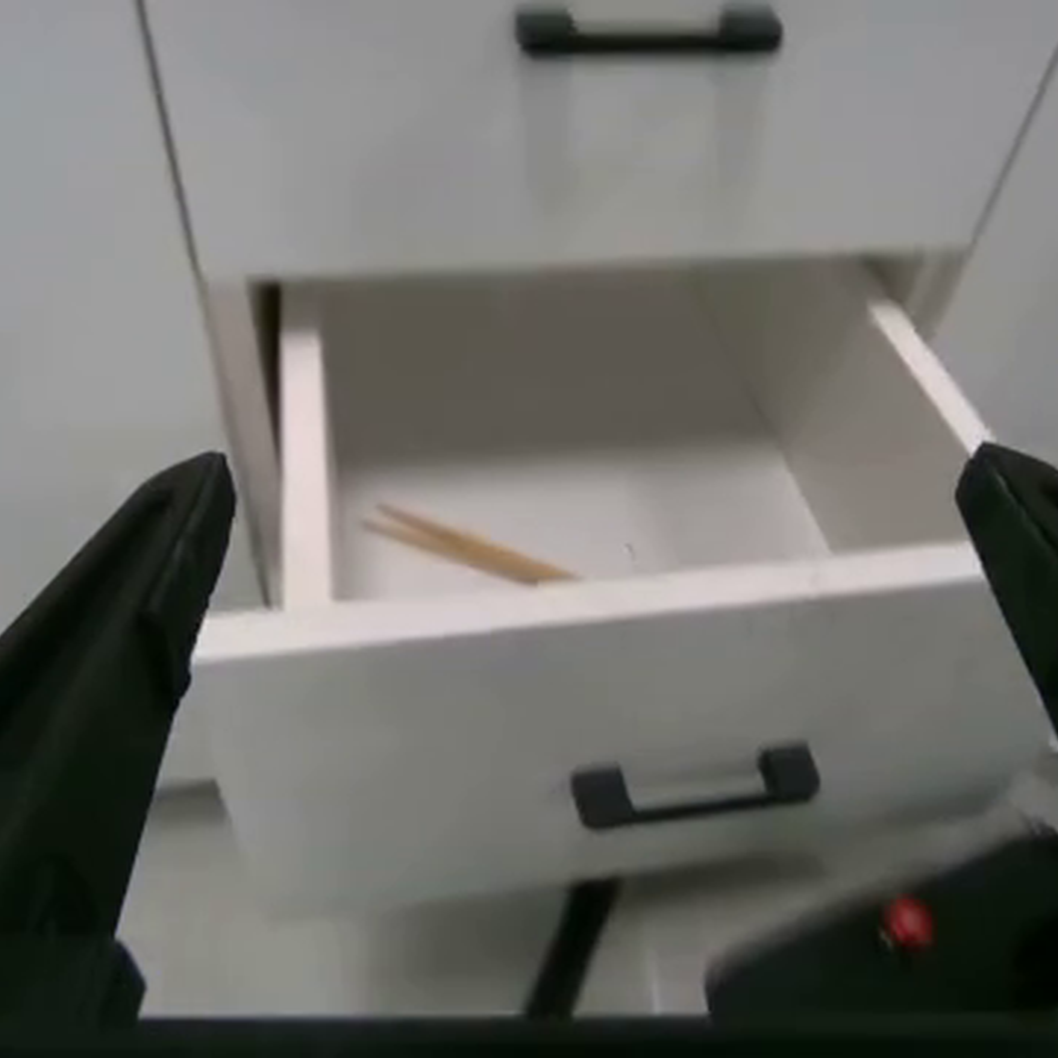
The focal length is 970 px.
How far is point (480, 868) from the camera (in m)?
0.432
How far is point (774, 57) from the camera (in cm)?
38.3
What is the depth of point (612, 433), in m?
0.614
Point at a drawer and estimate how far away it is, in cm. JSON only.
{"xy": [392, 148], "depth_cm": 37.9}
